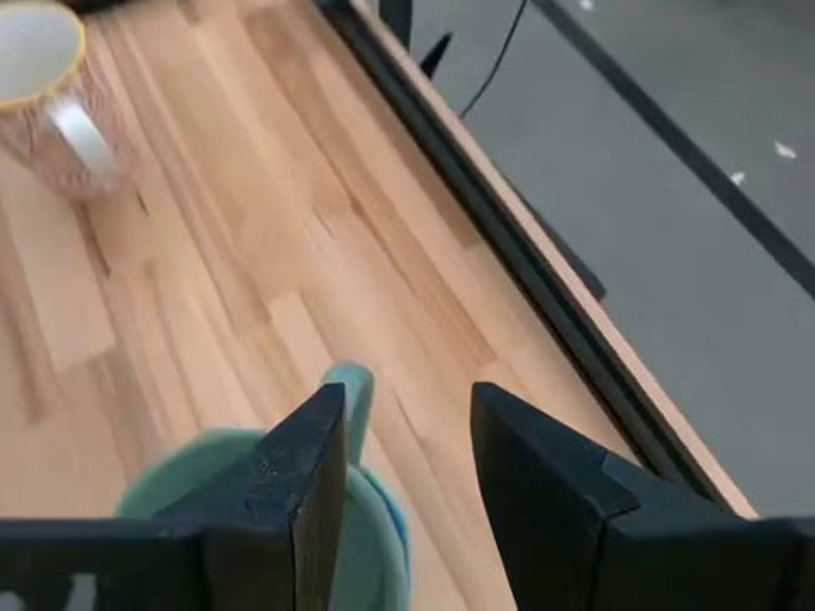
1. If we only count the gripper's forward direction, how far is the handle at (x=73, y=124) from the fingertips?
1) 0.460 m 2) 0.238 m
2
2. Relative to the TCP, is the handle at (x=73, y=124) off to the right?
1) Yes 2) No
2
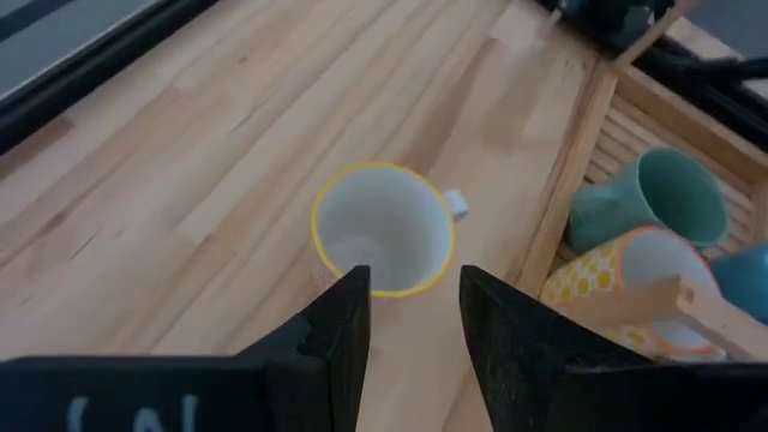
3. If we only count the gripper's forward direction, how far is the yellow-dotted mug at (x=649, y=256) from the fingertips?
1) 0.036 m 2) 0.076 m 3) 0.157 m 4) 0.018 m
3
4. Relative to the TCP, is the blue mug at (x=739, y=269) off to the right?
1) Yes 2) No
1
